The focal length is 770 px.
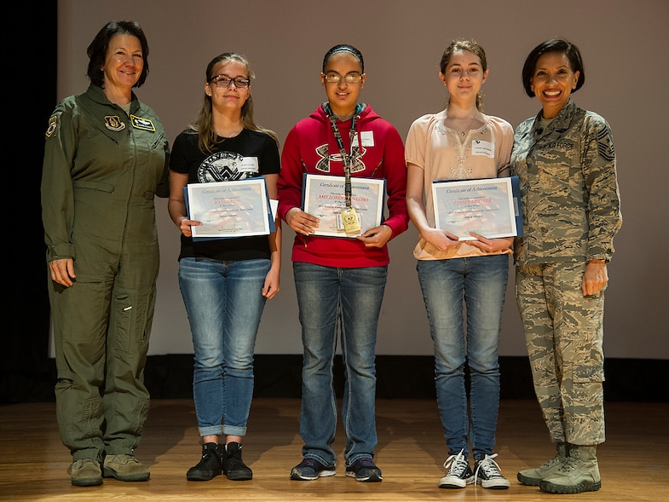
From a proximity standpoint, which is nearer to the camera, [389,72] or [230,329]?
[230,329]

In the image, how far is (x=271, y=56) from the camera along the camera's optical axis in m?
5.57

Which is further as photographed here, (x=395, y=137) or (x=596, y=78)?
(x=596, y=78)

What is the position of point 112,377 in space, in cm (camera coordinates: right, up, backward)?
(-94, -53, -327)

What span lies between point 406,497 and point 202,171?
60.2 inches

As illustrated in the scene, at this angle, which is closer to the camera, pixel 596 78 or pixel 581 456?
pixel 581 456

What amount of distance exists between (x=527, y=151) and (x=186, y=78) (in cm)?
316

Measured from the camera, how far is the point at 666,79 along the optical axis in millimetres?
5527

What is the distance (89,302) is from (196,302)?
433 mm

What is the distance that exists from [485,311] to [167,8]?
11.9ft

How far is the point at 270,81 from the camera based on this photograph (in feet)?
18.3

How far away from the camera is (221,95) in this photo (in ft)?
10.4

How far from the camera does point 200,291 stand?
10.3ft

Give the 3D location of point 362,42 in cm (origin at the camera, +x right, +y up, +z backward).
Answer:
(20, 151, -557)

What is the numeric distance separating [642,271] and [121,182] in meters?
3.90

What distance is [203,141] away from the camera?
320cm

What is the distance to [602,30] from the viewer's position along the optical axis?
5.52 meters

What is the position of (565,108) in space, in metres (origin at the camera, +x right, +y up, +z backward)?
(0.94, 0.58, -3.14)

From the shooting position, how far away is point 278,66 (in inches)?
220

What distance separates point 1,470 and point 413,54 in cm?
382

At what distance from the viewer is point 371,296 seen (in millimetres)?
3148
